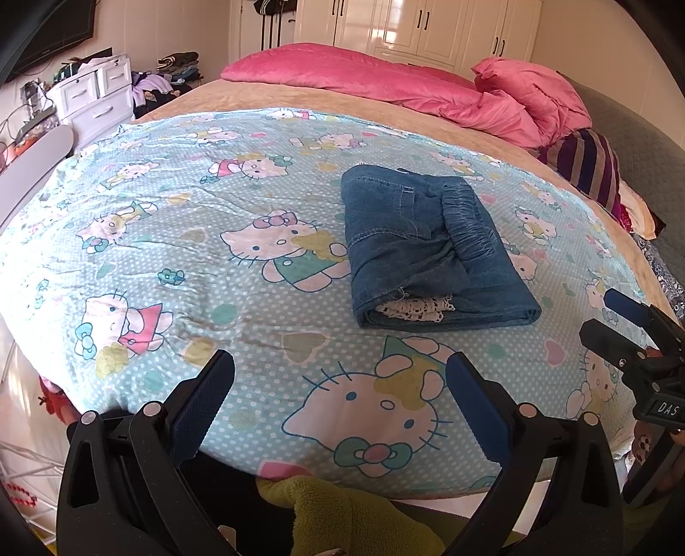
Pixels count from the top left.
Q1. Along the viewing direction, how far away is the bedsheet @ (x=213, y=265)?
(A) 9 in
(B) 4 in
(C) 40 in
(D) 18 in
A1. A

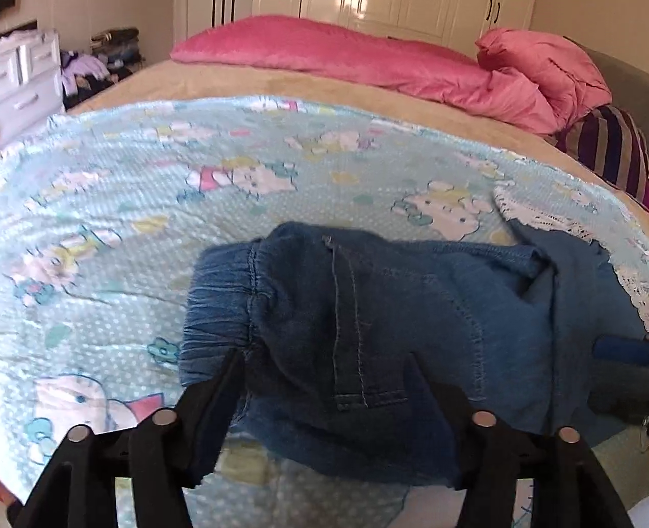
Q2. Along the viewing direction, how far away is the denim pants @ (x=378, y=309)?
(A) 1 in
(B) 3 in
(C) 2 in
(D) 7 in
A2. D

